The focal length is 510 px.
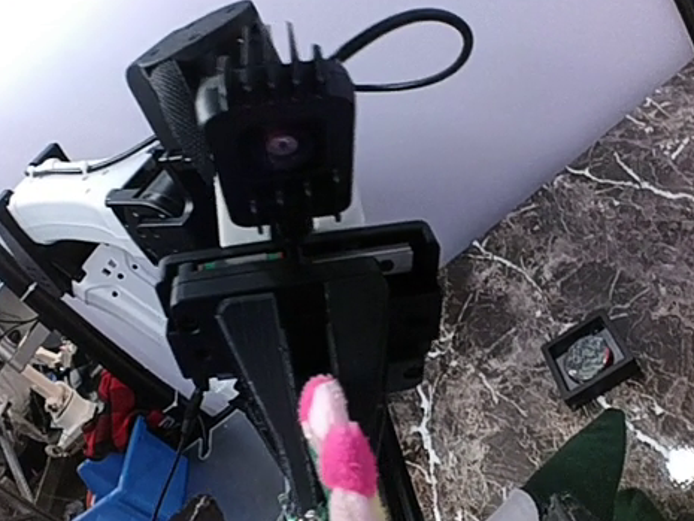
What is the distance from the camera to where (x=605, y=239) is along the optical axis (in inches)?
19.54

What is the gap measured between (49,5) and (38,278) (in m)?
0.34

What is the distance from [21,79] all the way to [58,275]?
0.30 m

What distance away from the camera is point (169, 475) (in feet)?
2.21

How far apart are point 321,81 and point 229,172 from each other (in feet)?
0.11

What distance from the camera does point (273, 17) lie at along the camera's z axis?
21.86 inches

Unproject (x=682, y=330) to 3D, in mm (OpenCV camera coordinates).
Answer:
(280, 59, 360)

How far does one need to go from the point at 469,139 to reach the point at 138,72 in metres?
0.52

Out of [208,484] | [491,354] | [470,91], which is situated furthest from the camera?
[208,484]

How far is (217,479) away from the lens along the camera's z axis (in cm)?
66.9

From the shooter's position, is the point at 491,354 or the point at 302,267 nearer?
the point at 302,267

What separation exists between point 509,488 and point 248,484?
0.37m

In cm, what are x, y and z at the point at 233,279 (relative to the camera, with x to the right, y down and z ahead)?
(-3.7, 0.6, 16.4)

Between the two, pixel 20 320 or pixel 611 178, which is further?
pixel 20 320

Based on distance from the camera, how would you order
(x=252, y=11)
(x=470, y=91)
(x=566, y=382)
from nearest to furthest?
1. (x=252, y=11)
2. (x=566, y=382)
3. (x=470, y=91)

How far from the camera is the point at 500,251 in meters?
0.61

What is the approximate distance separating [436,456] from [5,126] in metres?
0.65

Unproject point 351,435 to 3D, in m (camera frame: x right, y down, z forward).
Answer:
(0.001, 0.038, 0.107)

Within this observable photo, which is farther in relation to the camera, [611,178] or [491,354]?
[611,178]

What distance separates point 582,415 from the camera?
380 millimetres

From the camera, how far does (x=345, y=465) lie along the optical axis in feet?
0.34

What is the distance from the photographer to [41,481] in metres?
2.91

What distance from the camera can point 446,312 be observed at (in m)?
0.60
